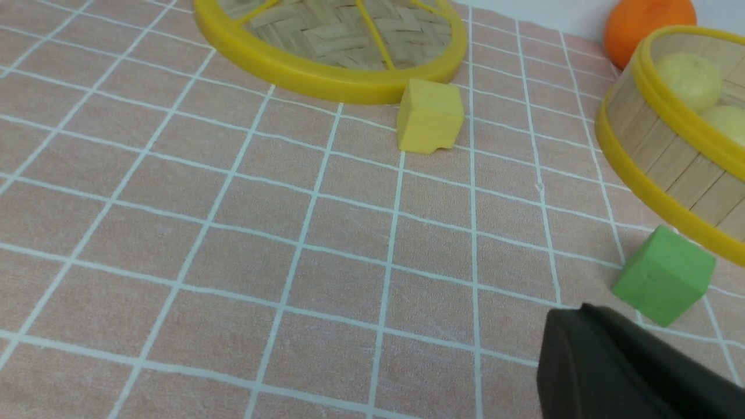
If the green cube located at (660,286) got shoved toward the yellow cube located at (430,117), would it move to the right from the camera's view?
no
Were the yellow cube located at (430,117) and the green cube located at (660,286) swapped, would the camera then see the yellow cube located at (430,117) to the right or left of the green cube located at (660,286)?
right
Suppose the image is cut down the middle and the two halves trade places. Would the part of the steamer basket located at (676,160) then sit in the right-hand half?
no
